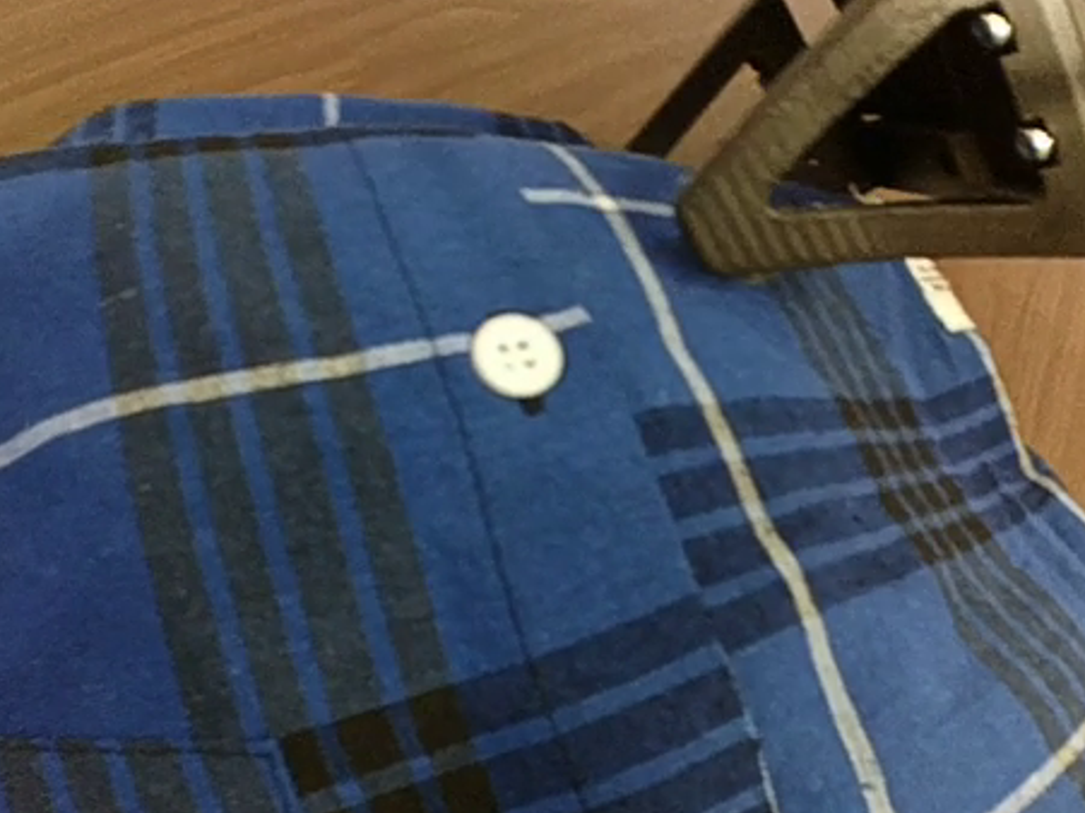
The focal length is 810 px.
(1) In photo terms, if a rope tied to the fabric @ (256, 633) is pulled rightwards, does the fabric @ (256, 633) move toward the centre or away from the centre?
Solution: toward the centre
(2) Which side of the fabric @ (256, 633) do I nudge, right or left, so it ends up closer to the middle of the image?
Solution: left
